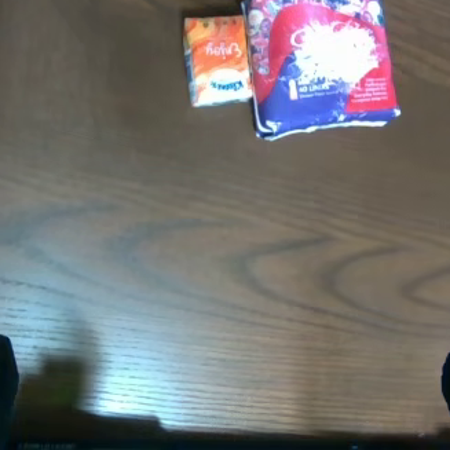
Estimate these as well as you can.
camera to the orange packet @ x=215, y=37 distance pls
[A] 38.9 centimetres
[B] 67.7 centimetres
A
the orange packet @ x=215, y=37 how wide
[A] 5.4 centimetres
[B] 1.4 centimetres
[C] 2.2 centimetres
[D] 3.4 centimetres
A
